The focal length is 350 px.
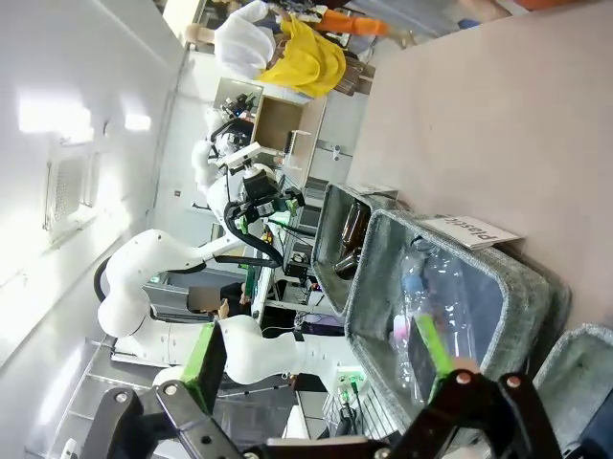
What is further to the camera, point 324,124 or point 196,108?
point 196,108

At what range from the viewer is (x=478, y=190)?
1.409ft

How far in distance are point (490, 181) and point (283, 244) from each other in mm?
1863

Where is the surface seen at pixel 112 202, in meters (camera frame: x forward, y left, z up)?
(3.519, 2.211, 0.388)

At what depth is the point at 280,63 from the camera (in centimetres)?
207.2

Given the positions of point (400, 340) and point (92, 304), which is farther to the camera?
point (92, 304)

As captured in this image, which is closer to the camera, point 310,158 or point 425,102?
point 425,102

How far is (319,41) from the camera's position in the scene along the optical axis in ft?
6.872

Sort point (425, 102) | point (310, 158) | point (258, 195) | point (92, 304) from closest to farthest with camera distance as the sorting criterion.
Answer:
point (425, 102), point (258, 195), point (310, 158), point (92, 304)

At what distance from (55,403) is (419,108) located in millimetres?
3617

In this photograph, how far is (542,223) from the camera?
1.028ft

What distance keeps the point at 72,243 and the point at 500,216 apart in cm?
334.9

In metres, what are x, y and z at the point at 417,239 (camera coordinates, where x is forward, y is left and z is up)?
(0.500, -0.164, -0.005)

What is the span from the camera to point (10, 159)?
5.434 ft

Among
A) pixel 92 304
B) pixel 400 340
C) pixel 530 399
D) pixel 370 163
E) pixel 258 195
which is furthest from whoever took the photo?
pixel 92 304

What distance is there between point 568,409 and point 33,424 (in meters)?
3.369

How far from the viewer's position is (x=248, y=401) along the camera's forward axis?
3838 millimetres

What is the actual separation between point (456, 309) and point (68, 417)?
3500mm

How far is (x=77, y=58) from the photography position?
2.124 m

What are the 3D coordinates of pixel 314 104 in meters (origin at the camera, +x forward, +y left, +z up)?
(2.227, -0.051, 0.887)

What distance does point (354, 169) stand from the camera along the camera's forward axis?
0.917 m

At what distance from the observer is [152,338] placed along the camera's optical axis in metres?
0.743

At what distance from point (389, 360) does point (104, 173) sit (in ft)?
11.857
